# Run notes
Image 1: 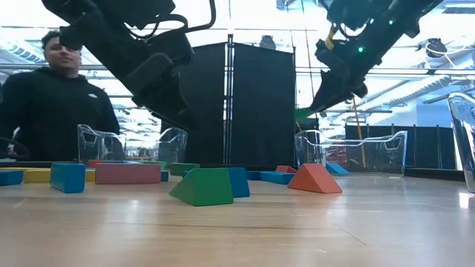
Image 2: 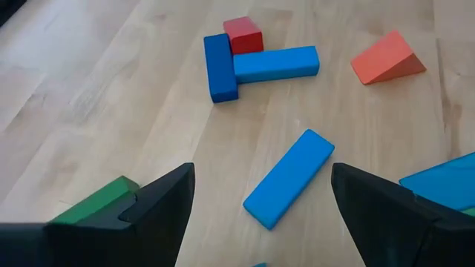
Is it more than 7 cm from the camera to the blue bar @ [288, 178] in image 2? yes
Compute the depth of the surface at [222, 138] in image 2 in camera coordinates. 20.2 cm
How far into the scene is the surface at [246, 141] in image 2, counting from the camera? 19.9 cm
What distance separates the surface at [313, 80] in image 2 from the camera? 22.0 cm
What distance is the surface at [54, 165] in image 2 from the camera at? 20.5 cm
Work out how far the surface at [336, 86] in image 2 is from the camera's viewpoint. 21.5 cm
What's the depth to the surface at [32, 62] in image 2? 26.5 cm
